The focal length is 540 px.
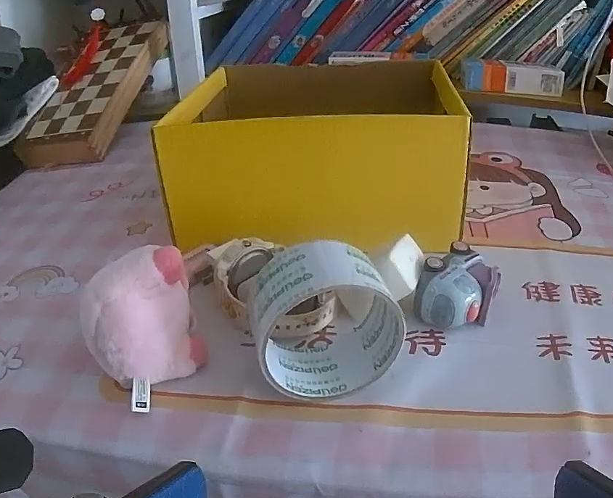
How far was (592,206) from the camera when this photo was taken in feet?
1.636

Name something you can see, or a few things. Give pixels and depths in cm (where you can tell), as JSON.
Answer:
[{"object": "yellow box", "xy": [317, 175], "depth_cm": 40.8}, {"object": "tape roll", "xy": [329, 323], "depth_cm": 34.3}, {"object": "watch", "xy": [244, 272]}]

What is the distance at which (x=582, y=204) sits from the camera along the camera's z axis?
50.4 centimetres

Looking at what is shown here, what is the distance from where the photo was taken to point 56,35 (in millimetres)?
1009

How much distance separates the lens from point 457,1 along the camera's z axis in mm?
726

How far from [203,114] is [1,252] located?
25.7 cm

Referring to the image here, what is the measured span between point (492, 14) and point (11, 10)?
0.857 meters

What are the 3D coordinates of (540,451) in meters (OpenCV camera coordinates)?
(0.126, 0.108, 0.260)

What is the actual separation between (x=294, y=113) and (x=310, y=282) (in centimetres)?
36.0

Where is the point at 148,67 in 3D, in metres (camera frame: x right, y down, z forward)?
(-0.250, -0.288, 0.793)

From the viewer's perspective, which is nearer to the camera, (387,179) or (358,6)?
(387,179)

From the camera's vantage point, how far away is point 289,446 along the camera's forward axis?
0.922 ft

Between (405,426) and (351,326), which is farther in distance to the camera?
(351,326)

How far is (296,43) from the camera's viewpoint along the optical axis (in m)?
0.812

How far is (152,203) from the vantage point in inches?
22.12

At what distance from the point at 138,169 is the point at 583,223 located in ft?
1.666

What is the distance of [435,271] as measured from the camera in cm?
34.4

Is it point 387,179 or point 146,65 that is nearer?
point 387,179
